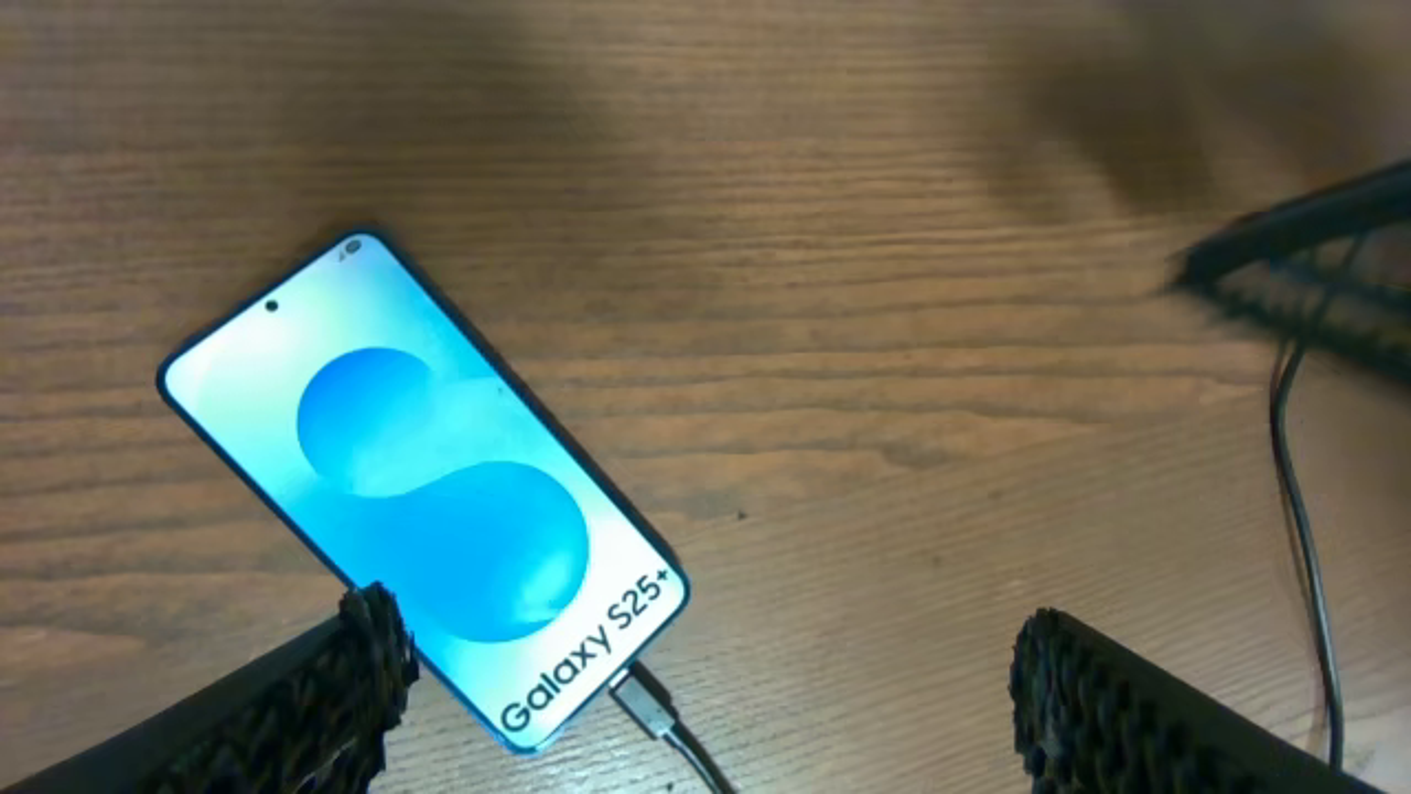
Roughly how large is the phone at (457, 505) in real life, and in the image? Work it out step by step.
Physical size: about 15.8 cm
Edge pixels: (256, 297), (618, 671)
Size in pixels = sqrt((618 - 256)^2 + (671 - 297)^2) = 520 px
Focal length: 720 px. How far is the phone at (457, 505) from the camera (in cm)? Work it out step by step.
Distance = focal length * physical size / size in pixels = 720 * 15.8 / 520 = 21.9 cm
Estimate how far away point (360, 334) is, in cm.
21.5
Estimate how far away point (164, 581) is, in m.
0.202
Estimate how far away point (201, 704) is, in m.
0.067
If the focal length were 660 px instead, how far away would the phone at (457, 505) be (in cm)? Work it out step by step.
Distance = focal length * physical size / size in pixels = 660 * 15.8 / 520 = 20.1 cm
